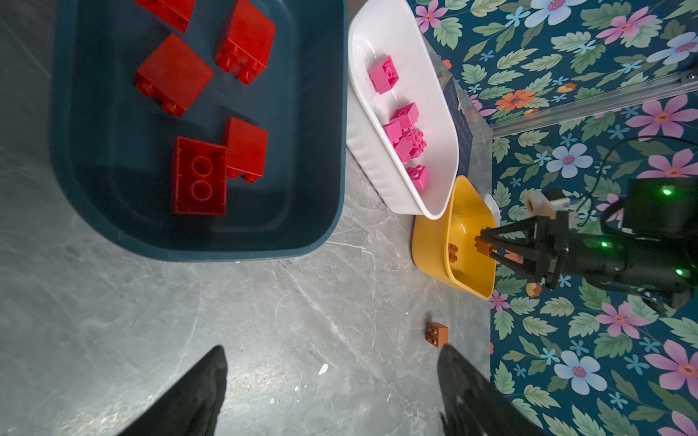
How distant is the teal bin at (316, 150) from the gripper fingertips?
16.9 cm
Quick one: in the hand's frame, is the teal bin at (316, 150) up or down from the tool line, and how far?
up by 3.9 cm
